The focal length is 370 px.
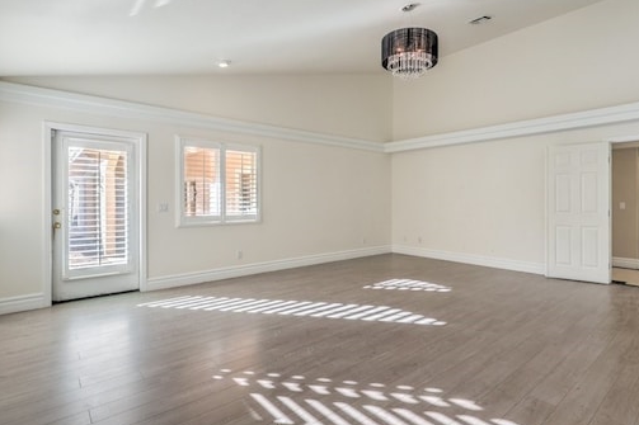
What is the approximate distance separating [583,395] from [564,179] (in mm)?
4472

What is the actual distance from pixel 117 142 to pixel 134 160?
0.30 m

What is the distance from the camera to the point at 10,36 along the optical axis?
3.22 metres

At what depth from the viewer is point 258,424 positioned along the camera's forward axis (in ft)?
7.29

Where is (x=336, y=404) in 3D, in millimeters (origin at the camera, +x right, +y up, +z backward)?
(113, -1231, -2422)

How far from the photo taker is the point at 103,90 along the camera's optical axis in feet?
16.8

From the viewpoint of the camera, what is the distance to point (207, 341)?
11.7ft

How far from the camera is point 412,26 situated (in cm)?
513

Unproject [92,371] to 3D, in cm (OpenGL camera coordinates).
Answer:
(-173, -122, -301)

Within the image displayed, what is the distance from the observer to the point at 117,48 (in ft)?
12.9

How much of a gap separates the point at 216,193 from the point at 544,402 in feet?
16.9

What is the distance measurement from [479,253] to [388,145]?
311 centimetres

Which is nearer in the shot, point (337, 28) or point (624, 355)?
point (624, 355)

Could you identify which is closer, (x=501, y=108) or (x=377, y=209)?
(x=501, y=108)

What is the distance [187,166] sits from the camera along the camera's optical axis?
5.86 metres

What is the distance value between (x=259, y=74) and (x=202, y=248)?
3.03 m

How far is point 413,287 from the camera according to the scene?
5.45 meters

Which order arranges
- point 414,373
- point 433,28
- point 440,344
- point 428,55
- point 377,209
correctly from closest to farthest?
point 414,373 < point 440,344 < point 428,55 < point 433,28 < point 377,209

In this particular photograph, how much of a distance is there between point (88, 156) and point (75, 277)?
5.14ft

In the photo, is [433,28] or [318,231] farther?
[318,231]

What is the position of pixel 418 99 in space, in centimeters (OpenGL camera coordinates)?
(225, 255, -826)

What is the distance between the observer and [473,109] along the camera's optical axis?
23.8ft

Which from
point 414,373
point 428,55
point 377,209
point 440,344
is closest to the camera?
point 414,373
